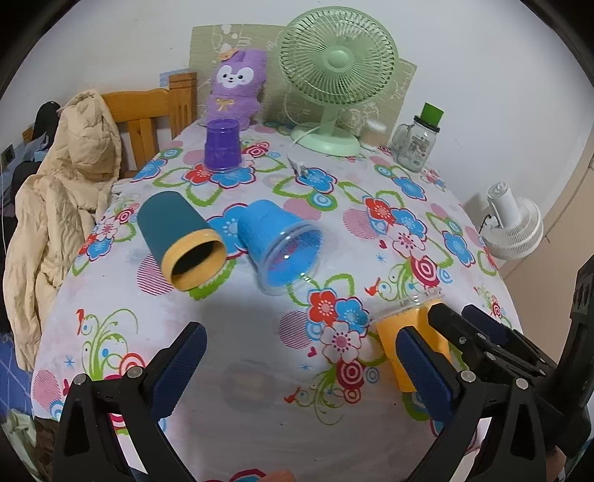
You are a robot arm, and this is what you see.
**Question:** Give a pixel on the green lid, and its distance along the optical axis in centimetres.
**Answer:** (x=432, y=114), 38.8 centimeters

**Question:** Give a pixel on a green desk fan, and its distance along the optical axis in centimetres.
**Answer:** (x=334, y=81), 30.4 centimeters

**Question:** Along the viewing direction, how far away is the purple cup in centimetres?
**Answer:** The purple cup sits 30.7 centimeters from the camera.

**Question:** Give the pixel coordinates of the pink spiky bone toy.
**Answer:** I can't tell, because I don't see any pink spiky bone toy.

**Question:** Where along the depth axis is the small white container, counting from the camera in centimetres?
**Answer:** The small white container lies at roughly 49.7 centimeters from the camera.

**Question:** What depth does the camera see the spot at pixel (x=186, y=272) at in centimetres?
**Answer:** The spot at pixel (x=186, y=272) appears at a camera distance of 21.3 centimeters.

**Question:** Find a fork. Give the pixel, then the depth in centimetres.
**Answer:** This image doesn't seem to have a fork in it.

